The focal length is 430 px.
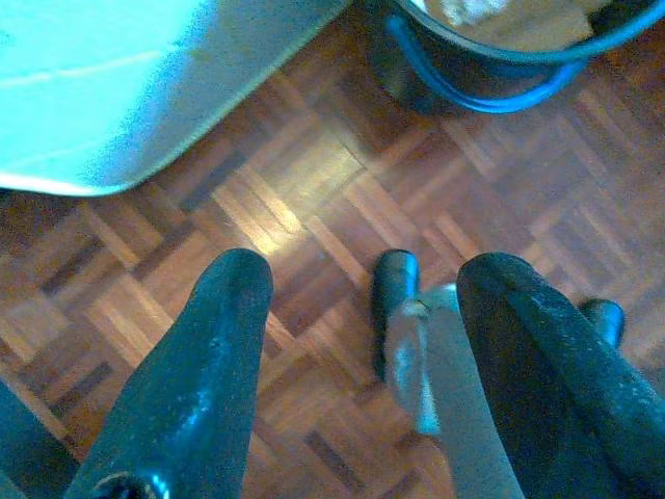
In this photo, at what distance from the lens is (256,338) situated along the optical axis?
0.277 feet

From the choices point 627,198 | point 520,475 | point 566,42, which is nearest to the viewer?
point 520,475

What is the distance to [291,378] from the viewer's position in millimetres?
659

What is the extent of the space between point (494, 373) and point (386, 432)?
0.627 meters

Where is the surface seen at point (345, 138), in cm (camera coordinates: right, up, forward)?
(1.4, 17.4, 63.5)

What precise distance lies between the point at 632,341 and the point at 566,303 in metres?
0.719

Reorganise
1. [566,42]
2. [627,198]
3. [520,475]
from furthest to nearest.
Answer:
[627,198] → [566,42] → [520,475]

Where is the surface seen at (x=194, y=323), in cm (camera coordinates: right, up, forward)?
(-2.2, -1.1, 6.7)

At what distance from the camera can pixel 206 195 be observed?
0.645m

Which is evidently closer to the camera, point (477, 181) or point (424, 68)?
point (424, 68)

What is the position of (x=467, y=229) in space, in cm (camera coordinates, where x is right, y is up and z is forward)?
(19.9, 3.8, 64.1)

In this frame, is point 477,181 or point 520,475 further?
point 477,181

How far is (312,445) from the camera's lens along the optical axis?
2.173 ft

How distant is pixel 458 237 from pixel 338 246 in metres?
0.184

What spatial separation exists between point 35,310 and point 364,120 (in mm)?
593

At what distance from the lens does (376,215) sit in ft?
2.115

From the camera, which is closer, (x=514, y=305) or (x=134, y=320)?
(x=514, y=305)

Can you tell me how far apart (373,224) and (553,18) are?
0.339 metres

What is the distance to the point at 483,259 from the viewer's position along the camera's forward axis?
9.6 centimetres

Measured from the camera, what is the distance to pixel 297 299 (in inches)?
25.70

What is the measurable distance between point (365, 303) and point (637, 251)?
16.58 inches

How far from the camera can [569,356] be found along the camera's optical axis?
62 mm

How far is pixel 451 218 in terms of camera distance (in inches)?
25.22
